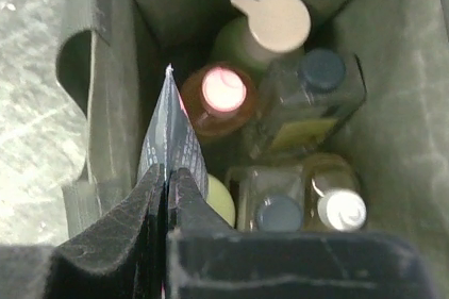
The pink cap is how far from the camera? 29.5 centimetres
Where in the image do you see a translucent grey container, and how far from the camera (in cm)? <170, 132>, 14.5 centimetres
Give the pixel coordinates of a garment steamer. garment steamer not visible
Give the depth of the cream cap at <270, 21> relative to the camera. 32.3 centimetres
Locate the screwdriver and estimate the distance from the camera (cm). not found
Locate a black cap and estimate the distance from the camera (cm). <320, 72>, 32.3 centimetres
